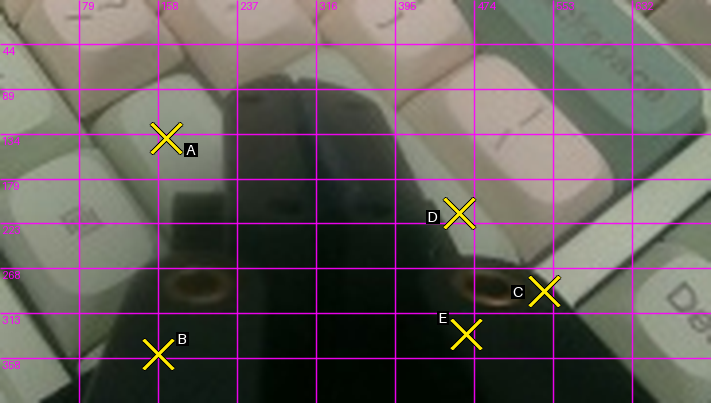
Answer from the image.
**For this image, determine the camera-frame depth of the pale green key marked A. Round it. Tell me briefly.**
About 4 inches.

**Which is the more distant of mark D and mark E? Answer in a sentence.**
Mark D is further away.

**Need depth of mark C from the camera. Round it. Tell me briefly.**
Around 3 inches.

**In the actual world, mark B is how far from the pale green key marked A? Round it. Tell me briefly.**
Straight line: 2 inches.

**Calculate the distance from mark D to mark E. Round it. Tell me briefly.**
Just about 2 inches.

